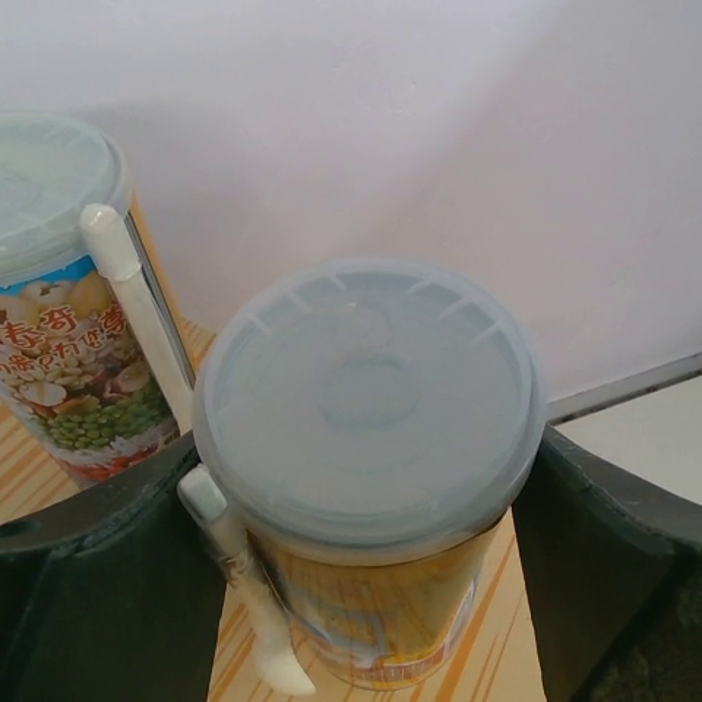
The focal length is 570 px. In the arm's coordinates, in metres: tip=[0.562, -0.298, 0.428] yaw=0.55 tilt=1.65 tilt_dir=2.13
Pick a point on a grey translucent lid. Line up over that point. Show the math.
Grey translucent lid: at (370, 408)
Spot straight below the gripper: (374, 422)
Offset right in the picture ≈ -0.002 m
Offset up in the picture ≈ -0.027 m (as if seen from straight overhead; perspective puts the point's pixel above the landing spot)
Picture right, in the arm's axes = (cos(yaw), sin(yaw)) = (cos(0.55), sin(0.55)) = (0.853, 0.523)
Picture up, in the arm's axes = (-sin(yaw), cos(yaw)) = (-0.523, 0.853)
Move = offset right × picture right + offset up × picture up = -0.002 × (0.853, 0.523) + (-0.027) × (-0.523, 0.853) = (0.012, -0.024) m
Target = tip + move = (0.562, -0.298) + (0.012, -0.024) = (0.574, -0.322) m
Distance to move = √(0.012² + (-0.024)²) = 0.027 m
Lined up already (within 0.02 m)? 0.027 ≥ 0.02, so no
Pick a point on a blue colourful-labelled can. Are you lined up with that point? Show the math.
Blue colourful-labelled can: at (48, 340)
Spot straight below the gripper: (374, 422)
Offset right in the picture ≈ -0.090 m
Offset up in the picture ≈ 0.019 m
Picture right, in the arm's axes = (cos(yaw), sin(yaw)) = (cos(0.55), sin(0.55)) = (0.853, 0.523)
Picture up, in the arm's axes = (-sin(yaw), cos(yaw)) = (-0.523, 0.853)
Move = offset right × picture right + offset up × picture up = -0.090 × (0.853, 0.523) + 0.019 × (-0.523, 0.853) = (-0.087, -0.031) m
Target = tip + move = (0.562, -0.298) + (-0.087, -0.031) = (0.475, -0.329) m
Distance to move = √((-0.087)² + (-0.031)²) = 0.092 m
Lined up (within 0.02 m)? 0.092 ≥ 0.02, so no
